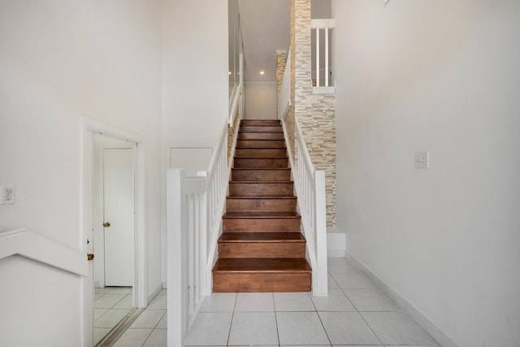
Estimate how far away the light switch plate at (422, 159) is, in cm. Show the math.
Edges: (421, 151), (421, 168)
Actual size ≈ 12.6 cm
Size in pixels = 168 - 151 = 17 px
Focal length ≈ 250 px
Depth = focal length · actual size / size in pixels = 250 · 12.6 / 17 = 185.3 cm
